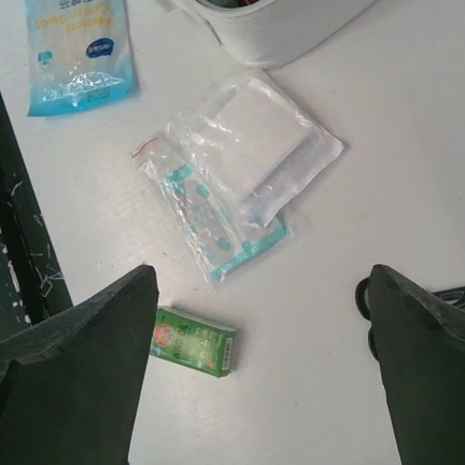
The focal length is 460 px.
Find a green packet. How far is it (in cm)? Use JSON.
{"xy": [192, 342], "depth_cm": 32.6}
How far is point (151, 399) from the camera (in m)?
0.349
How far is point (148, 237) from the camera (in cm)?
36.3
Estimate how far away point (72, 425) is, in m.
0.084
